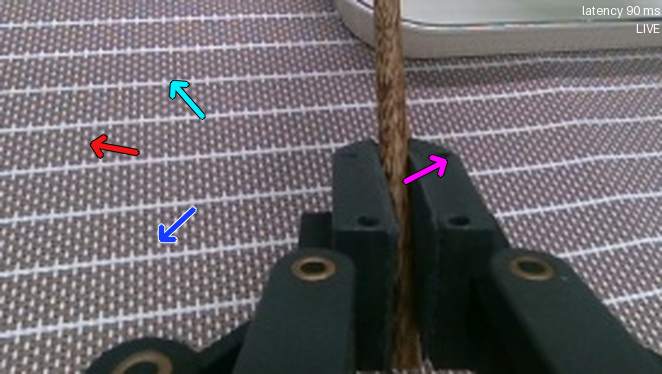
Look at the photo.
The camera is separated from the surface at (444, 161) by 3.8 inches.
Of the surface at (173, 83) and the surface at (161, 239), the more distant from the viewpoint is the surface at (173, 83).
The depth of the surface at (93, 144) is 5.1 inches.
